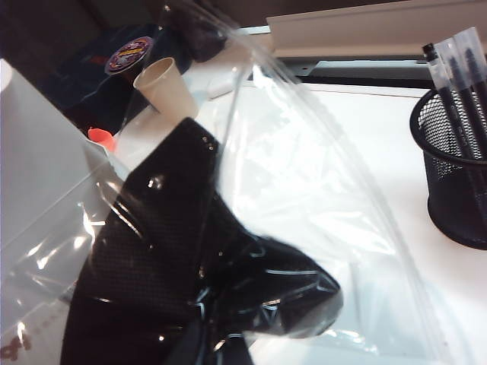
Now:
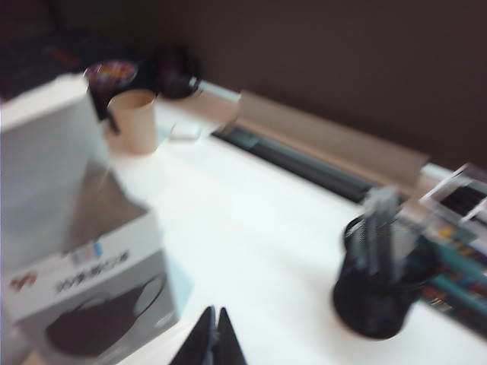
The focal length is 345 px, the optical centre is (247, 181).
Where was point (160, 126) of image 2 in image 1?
[198, 89]
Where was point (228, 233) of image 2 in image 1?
[284, 173]
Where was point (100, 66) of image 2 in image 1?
[119, 51]
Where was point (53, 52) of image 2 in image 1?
[89, 60]
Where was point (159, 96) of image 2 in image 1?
[193, 61]
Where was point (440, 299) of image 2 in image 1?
out of view
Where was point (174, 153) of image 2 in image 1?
[216, 111]
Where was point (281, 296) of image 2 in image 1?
[358, 227]
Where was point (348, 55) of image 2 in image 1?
out of view
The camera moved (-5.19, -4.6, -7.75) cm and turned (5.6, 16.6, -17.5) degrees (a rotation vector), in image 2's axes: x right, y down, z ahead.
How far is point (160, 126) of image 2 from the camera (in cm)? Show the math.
Match in image 1: (198, 89)
Lens distortion: small
Without the rotation = (198, 89) rotated by (-5.6, -16.6, 17.5) degrees = (120, 92)
Parallax in x = 120 - 160 = -40 px
Pixels from centre = 120 - 247 = -127 px
Depth = (focal length · move right - pixels from centre · move ahead) / parallax = (345 · (-5.19) - (-127) · (-7.75)) / (-40) = (-1790.55 - 984.25) / (-40) = -2774.8 / (-40) = 69.4 cm
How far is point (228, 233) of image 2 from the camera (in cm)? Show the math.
Match in image 1: (284, 173)
Lens distortion: small
Without the rotation = (284, 173) rotated by (-5.6, -16.6, 17.5) degrees = (180, 203)
Parallax in x = 180 - 228 = -48 px
Pixels from centre = 180 - 247 = -67 px
Depth = (focal length · move right - pixels from centre · move ahead) / parallax = (345 · (-5.19) - (-67) · (-7.75)) / (-48) = (-1790.55 - 519.25) / (-48) = -2309.8 / (-48) = 48.1 cm
